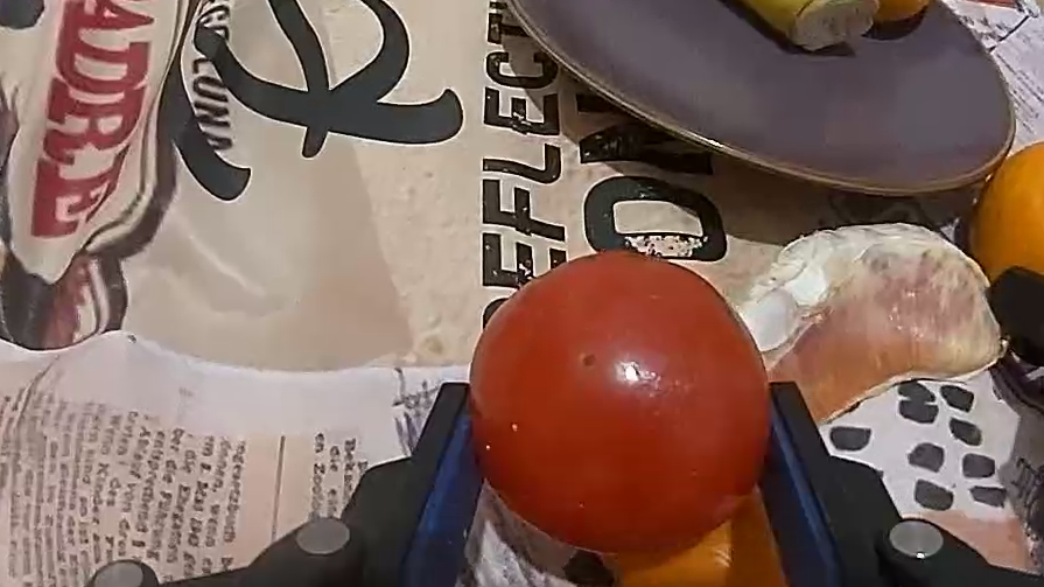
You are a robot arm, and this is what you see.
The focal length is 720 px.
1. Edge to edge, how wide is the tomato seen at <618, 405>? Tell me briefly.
Best guess: 0.045 m.
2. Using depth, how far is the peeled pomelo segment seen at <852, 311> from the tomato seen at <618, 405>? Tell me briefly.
approx 0.096 m
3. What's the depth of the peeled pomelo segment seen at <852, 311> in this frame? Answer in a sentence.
It's roughly 0.173 m from the lens.
